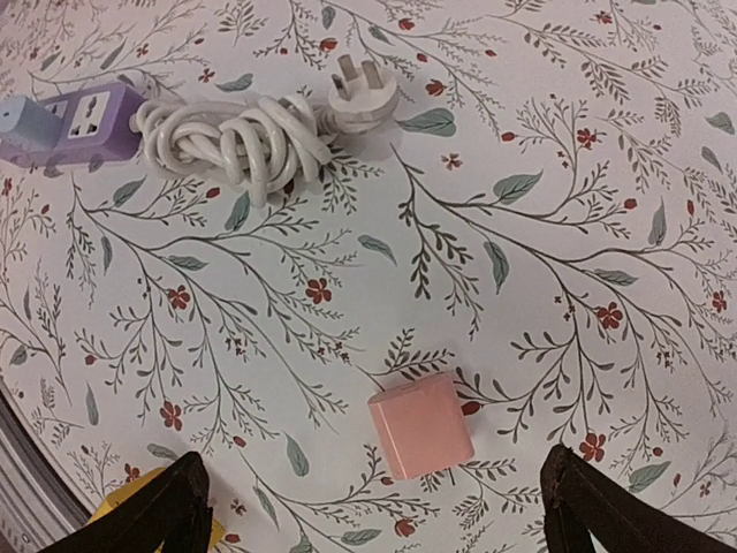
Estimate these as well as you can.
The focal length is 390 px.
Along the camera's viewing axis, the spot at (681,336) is 7.3in out.
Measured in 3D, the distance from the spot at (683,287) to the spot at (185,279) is 12.0in.
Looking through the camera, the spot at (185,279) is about 8.6in away.
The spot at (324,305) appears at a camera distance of 8.2in.
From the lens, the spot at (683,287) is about 7.4in away.
